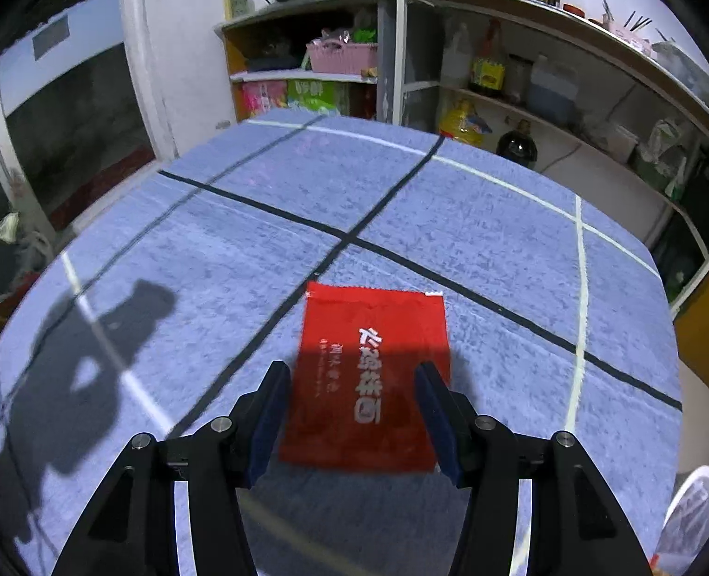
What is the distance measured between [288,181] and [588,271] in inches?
10.34

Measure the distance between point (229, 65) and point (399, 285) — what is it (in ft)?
3.962

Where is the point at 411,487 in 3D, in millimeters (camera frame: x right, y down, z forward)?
(24, 82, 95)

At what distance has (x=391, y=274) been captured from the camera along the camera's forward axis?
0.545ft

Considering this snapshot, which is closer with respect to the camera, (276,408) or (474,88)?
(276,408)

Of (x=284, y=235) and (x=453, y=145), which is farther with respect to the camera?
(x=453, y=145)

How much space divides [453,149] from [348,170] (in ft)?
0.415

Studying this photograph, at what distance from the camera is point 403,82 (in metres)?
0.615

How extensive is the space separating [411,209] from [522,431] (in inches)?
6.50

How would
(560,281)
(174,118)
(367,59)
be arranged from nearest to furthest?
1. (560,281)
2. (367,59)
3. (174,118)

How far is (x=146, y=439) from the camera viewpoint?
0.059 meters

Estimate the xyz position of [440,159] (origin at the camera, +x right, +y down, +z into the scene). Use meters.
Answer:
(0.087, -0.131, 0.262)

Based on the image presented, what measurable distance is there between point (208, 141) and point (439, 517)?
0.440 m

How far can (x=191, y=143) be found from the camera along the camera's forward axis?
0.914 meters

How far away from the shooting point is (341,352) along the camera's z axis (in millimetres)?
133

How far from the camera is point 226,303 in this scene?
15.3 centimetres

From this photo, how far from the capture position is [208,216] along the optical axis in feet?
0.673

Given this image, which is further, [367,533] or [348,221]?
[348,221]

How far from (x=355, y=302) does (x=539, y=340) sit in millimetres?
109

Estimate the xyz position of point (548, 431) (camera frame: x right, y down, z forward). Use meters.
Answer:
(0.097, 0.070, 0.105)

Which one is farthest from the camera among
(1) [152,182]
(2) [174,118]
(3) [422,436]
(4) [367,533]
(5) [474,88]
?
(2) [174,118]

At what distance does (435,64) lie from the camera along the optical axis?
0.712 meters

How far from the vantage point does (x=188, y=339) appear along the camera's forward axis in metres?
0.137
